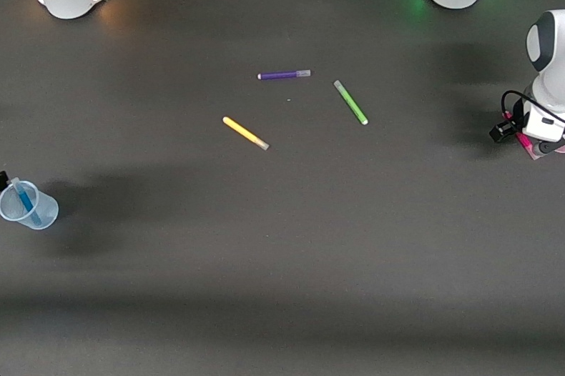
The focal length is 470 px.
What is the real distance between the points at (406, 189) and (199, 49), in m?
0.623
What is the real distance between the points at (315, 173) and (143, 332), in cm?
51.3
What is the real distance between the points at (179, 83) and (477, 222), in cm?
77.1
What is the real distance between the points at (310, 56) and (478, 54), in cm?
42.2
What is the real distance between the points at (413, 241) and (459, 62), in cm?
47.7
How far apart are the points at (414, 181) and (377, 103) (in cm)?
21.0
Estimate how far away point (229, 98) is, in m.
1.167
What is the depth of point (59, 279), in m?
1.019
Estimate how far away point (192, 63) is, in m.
1.206
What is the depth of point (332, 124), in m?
1.129
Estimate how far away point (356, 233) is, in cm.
103.5
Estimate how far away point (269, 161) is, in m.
1.105
